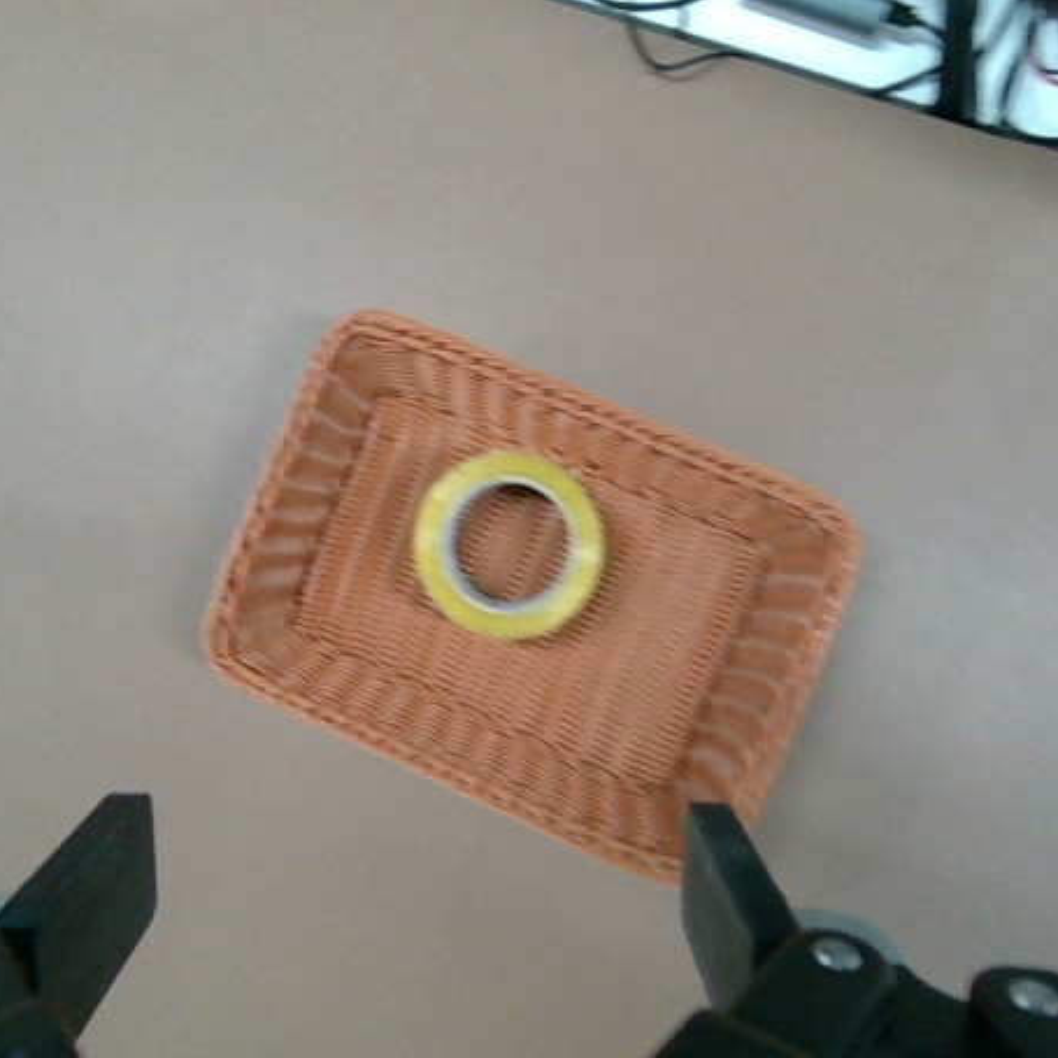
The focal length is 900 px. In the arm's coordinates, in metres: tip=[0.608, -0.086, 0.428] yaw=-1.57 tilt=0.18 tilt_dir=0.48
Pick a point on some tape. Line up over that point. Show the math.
Tape: pixel (515, 622)
Where the gripper would land: (518, 648)
Gap right in the picture ~ 0.000 m
Gap up in the picture ~ 0.020 m
Picture right, in the arm's axes = (cos(yaw), sin(yaw)) = (cos(-1.57), sin(-1.57)) = (0.001, -1.000)
Picture up, in the arm's axes = (-sin(yaw), cos(yaw)) = (1.000, 0.001)
Move = gap right * picture right + gap up * picture up = 0.000 * (0.001, -1.000) + 0.020 * (1.000, 0.001) = (0.020, 0.000) m
New position = tip + move = (0.608, -0.086) + (0.020, 0.000) = (0.628, -0.086) m
Distance to move = sqrt(0.020**2 + 0.000**2) = 0.02000 m
Lined up already (within 0.02 m)? 0.02000 >= 0.02, so no
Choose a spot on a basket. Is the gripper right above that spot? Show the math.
Basket: pixel (356, 642)
Where the gripper would land: (518, 648)
Gap right in the picture ~ -0.107 m
Gap up in the picture ~ 0.006 m
Picture right, in the arm's axes = (cos(yaw), sin(yaw)) = (cos(-1.57), sin(-1.57)) = (0.001, -1.000)
Picture up, in the arm's axes = (-sin(yaw), cos(yaw)) = (1.000, 0.001)
Move = gap right * picture right + gap up * picture up = -0.107 * (0.001, -1.000) + 0.006 * (1.000, 0.001) = (0.006, 0.107) m
New position = tip + move = (0.608, -0.086) + (0.006, 0.107) = (0.614, 0.021) m
Distance to move = sqrt(0.006**2 + 0.107**2) = 0.107 m
Lined up (within 0.02 m)? 0.107 >= 0.02, so no
